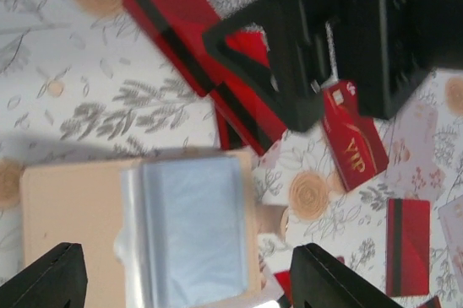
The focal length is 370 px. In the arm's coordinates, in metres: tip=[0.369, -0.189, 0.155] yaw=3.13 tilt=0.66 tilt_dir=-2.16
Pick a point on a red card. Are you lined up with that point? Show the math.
Red card: pixel (409, 211)
Going straight down, the gripper lands at: (104, 211)
Gap right in the picture ≈ 0.276 m
Gap up in the picture ≈ -0.016 m
Picture right, in the arm's axes = (cos(yaw), sin(yaw)) = (cos(3.13), sin(3.13)) = (-1.000, 0.012)
Picture up, in the arm's axes = (-sin(yaw), cos(yaw)) = (-0.012, -1.000)
Move = gap right × picture right + gap up × picture up = 0.276 × (-1.000, 0.012) + (-0.016) × (-0.012, -1.000) = (-0.276, 0.019) m
New position = tip + move = (0.369, -0.189) + (-0.276, 0.019) = (0.093, -0.170) m
Distance to move = √((-0.276)² + 0.019²) = 0.277 m
Lined up (within 0.02 m)? 0.277 ≥ 0.02, so no
